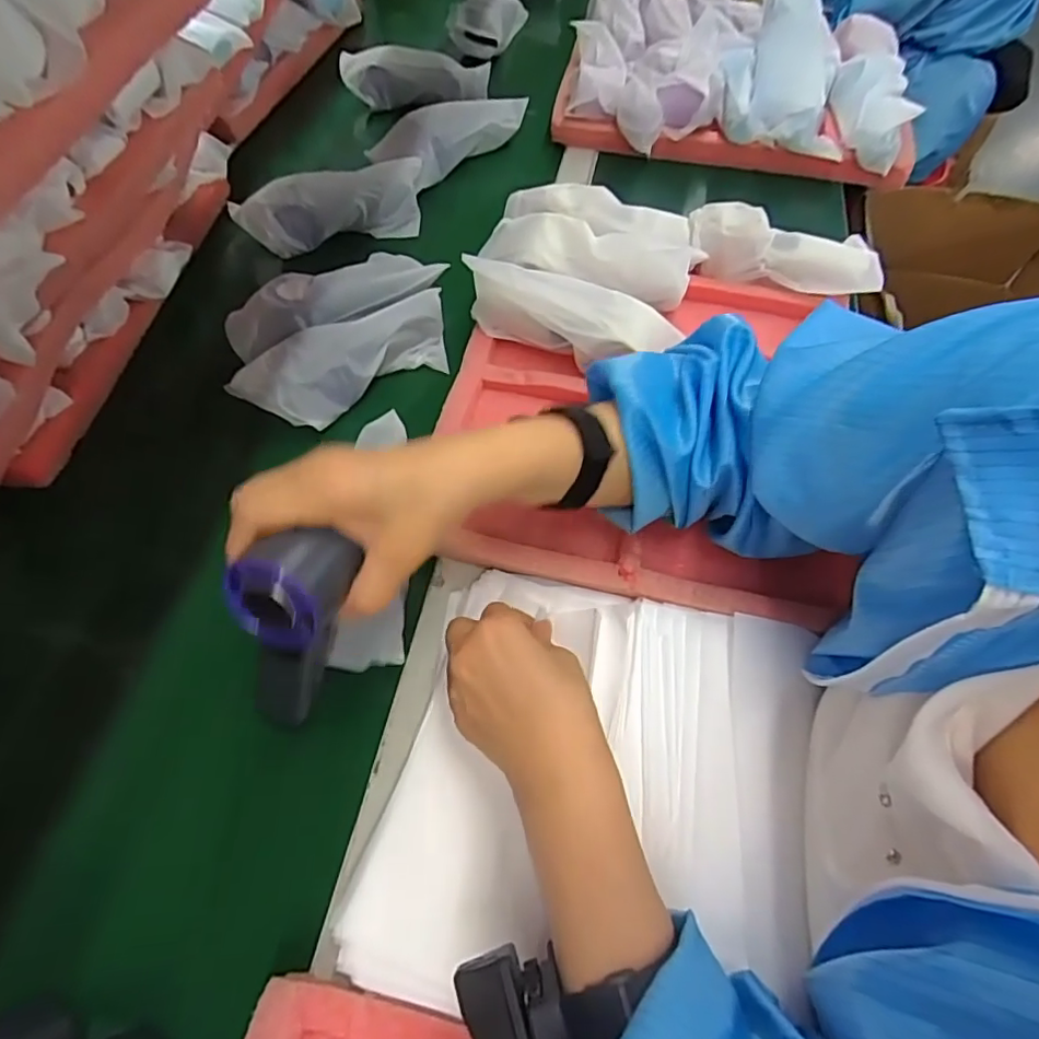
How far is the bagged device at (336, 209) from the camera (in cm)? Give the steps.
Endpoints: (235, 222), (416, 190)
Physical size ≈ 19.6 cm
Apparent size = √((416 − 235)² + (222 − 190)²) = 184 px
Focal length ≈ 610 px
Depth = focal length × physical size ÷ apparent size = 610 × 19.6 ÷ 184 = 65.0 cm
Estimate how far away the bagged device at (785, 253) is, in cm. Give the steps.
Endpoints: (690, 236), (882, 269)
Physical size ≈ 18.4 cm
Apparent size = √((882 − 690)² + (269 − 236)²) = 195 px
Depth = focal length × physical size ÷ apparent size = 610 × 18.4 ÷ 195 = 57.6 cm
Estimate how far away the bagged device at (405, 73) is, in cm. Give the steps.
Endpoints: (342, 82), (490, 64)
Physical size ≈ 19.1 cm
Apparent size = √((490 − 342)² + (82 − 64)²) = 149 px
Depth = focal length × physical size ÷ apparent size = 610 × 19.1 ÷ 149 = 78.2 cm
